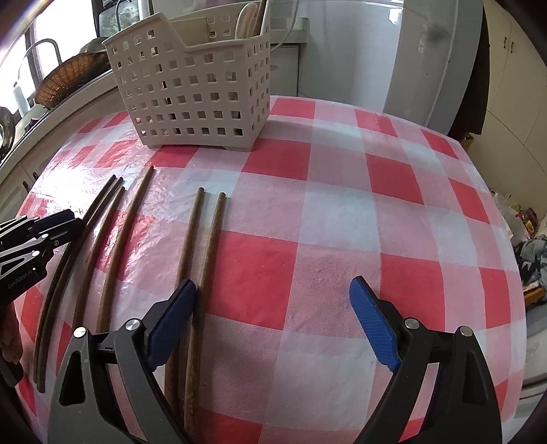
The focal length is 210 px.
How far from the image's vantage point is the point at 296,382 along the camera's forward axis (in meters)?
0.089

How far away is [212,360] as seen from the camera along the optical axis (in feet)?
0.310

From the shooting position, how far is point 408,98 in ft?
0.980

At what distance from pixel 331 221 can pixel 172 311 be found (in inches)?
4.54

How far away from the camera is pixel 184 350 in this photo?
9.6cm

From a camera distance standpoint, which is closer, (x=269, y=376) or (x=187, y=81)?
(x=269, y=376)

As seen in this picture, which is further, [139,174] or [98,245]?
[139,174]

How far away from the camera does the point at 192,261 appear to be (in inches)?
5.08

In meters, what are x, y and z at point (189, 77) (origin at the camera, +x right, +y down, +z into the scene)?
(-0.069, -0.121, 0.129)

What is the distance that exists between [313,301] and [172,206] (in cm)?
12.7

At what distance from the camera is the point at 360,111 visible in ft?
0.835

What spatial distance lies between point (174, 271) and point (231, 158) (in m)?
0.114

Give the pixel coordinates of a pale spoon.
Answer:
(247,20)

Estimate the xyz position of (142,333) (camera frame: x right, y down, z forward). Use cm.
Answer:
(-5.3, 4.3, 6.4)

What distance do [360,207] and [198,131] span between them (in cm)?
16.1

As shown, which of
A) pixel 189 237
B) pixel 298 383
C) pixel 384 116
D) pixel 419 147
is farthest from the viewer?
pixel 384 116

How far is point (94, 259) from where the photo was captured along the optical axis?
126 millimetres

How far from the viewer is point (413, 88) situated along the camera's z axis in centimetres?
28.0
